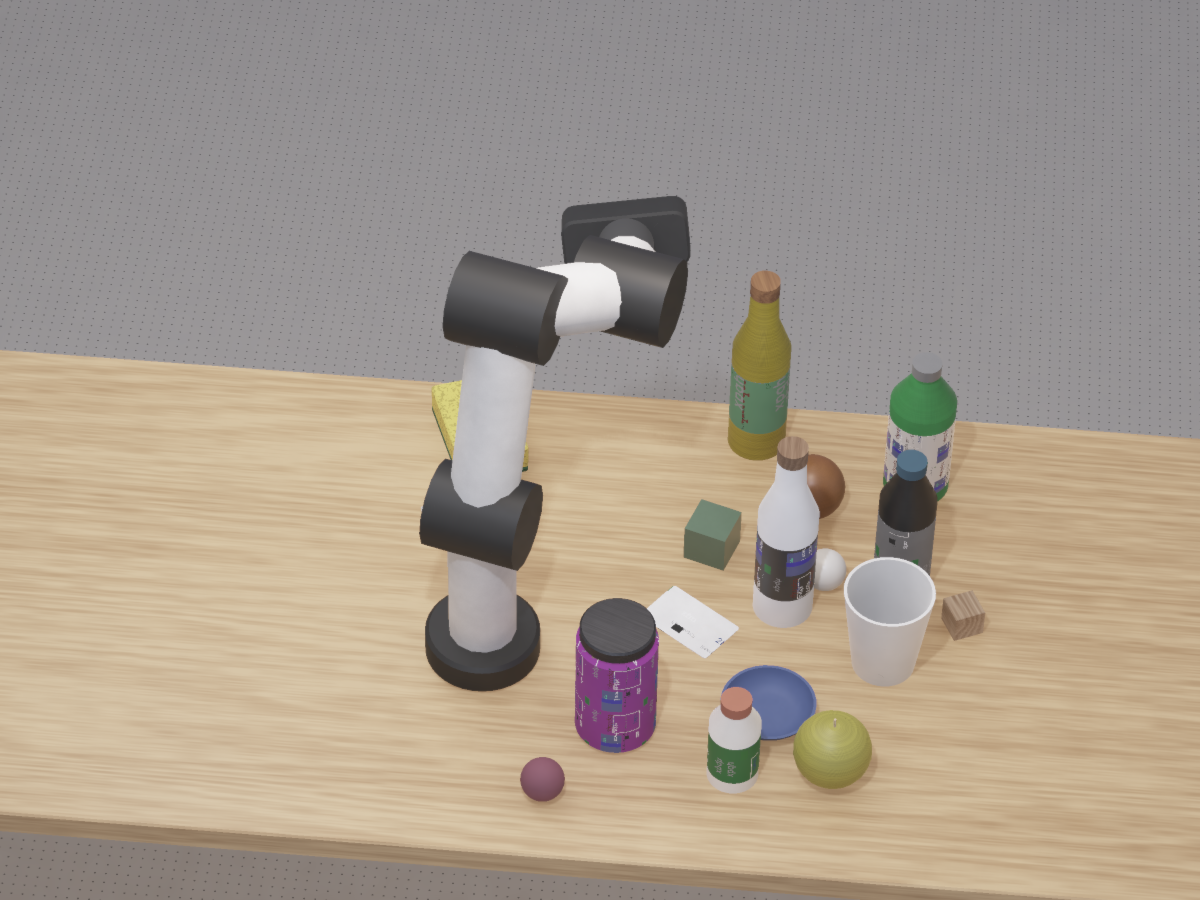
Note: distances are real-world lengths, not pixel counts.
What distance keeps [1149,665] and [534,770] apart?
24.91 inches

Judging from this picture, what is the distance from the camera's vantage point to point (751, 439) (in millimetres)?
4410

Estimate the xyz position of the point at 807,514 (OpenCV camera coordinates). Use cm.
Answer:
(20.2, 6.3, 417.3)

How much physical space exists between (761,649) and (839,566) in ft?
0.384

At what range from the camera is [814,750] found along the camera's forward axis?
4.093m

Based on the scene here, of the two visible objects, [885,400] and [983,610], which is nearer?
[983,610]

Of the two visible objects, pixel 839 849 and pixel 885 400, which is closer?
pixel 839 849

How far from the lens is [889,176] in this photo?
5.634 metres

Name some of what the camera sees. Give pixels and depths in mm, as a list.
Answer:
- bottle [760,374]: 4339 mm
- cup [887,618]: 4247 mm

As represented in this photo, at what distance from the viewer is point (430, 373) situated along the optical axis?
17.641 feet

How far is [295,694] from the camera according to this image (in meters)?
4.209

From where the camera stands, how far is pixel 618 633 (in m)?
4.073

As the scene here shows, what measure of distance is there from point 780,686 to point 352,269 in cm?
145.5

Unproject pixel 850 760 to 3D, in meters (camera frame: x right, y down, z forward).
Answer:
(0.239, 0.296, 4.092)

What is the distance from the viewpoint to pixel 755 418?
172.68 inches

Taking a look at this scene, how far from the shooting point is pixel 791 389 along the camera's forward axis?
536.6 centimetres

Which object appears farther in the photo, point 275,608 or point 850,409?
point 850,409

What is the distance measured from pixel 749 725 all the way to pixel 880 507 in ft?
0.947
